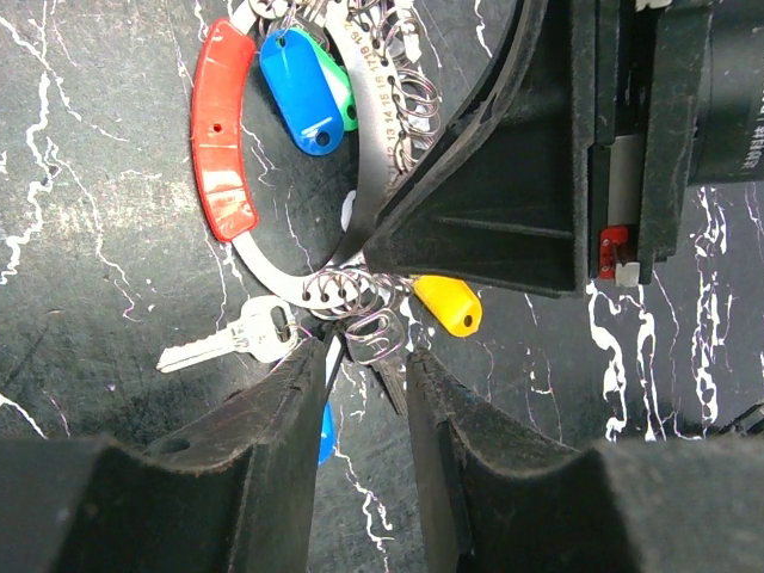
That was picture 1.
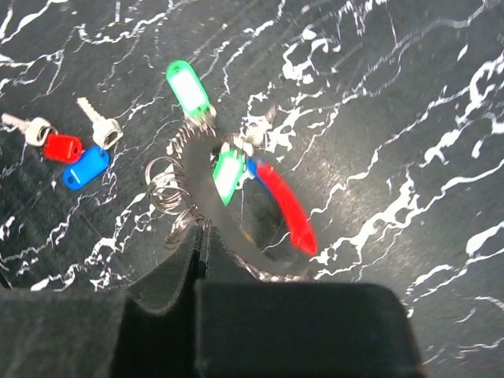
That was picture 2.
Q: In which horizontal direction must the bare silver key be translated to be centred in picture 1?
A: right
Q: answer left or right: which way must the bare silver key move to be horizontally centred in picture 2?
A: right
